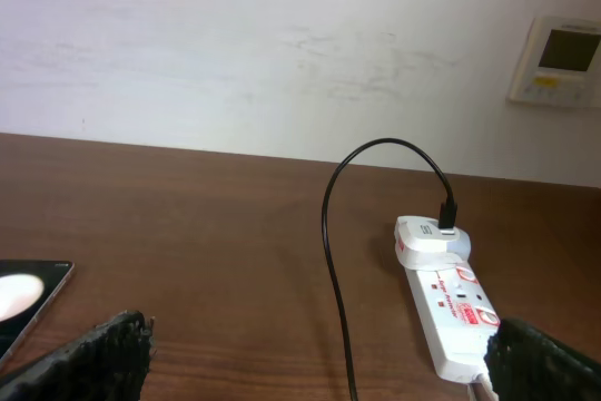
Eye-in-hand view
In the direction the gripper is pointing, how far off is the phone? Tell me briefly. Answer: Roughly 0.175 metres ahead of the tips.
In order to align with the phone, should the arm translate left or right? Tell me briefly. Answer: Left, no doubt.
